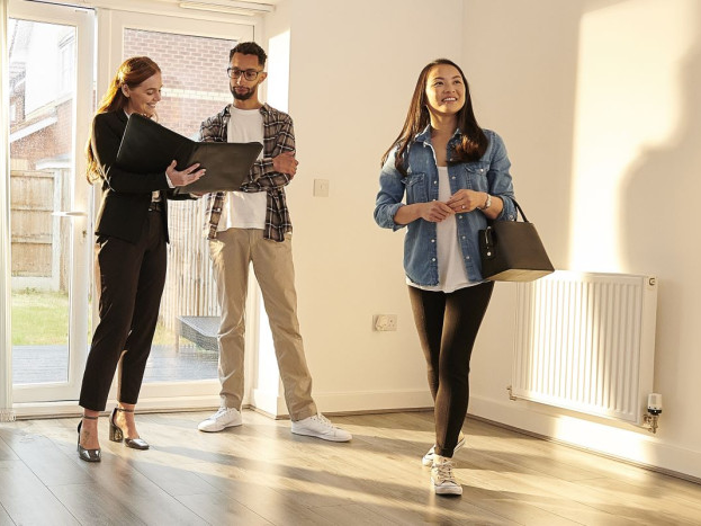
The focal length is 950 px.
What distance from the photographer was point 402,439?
424 centimetres

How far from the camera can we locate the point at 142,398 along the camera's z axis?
4716 millimetres

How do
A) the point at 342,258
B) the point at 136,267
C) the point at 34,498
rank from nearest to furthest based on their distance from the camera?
1. the point at 34,498
2. the point at 136,267
3. the point at 342,258

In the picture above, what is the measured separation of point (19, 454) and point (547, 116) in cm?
274

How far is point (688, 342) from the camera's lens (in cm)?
374

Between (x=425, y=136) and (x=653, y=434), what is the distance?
1.56 m

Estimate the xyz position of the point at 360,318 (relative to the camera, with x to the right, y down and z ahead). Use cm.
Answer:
(5, 28, 489)

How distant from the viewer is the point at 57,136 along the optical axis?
14.7 ft

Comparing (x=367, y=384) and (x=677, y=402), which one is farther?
(x=367, y=384)

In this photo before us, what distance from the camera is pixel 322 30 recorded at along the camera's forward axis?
4702 mm

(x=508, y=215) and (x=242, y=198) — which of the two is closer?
(x=508, y=215)

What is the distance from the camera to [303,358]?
14.1 feet

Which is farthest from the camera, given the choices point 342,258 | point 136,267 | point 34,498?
point 342,258

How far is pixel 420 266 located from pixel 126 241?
3.63 ft

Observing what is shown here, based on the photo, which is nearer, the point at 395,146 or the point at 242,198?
the point at 395,146

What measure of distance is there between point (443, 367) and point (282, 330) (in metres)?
1.14

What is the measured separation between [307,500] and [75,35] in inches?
102

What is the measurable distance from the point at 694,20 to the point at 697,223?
2.62 feet

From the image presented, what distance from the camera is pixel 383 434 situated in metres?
4.35

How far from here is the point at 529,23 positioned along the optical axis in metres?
4.59

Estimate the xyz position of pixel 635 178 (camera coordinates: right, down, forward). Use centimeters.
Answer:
(120, -35, 399)

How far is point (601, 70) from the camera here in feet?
13.7

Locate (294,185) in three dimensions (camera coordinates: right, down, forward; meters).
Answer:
(-0.28, -0.38, 4.66)
